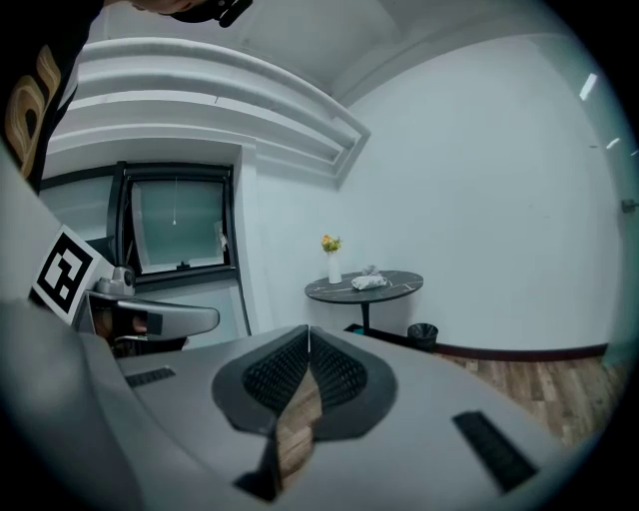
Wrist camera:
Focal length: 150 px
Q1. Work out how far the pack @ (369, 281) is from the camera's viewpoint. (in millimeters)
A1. 823

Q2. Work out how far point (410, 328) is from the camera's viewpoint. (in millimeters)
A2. 1048

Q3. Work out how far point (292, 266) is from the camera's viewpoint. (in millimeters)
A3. 1165

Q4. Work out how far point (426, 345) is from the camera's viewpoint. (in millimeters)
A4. 897

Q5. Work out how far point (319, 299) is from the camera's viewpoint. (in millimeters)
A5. 781

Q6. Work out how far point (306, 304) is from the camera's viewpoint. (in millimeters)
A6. 1219

